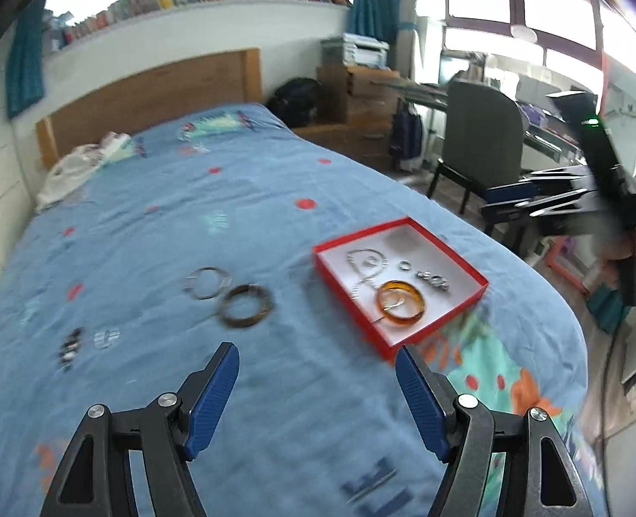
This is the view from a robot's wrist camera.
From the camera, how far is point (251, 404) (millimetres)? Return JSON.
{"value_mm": 254}
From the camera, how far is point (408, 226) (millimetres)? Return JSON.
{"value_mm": 480}
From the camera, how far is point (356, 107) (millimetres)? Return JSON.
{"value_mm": 1575}
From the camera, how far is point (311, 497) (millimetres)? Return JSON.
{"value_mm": 180}
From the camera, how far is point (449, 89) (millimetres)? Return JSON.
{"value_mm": 866}
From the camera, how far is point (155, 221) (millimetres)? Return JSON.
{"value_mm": 547}
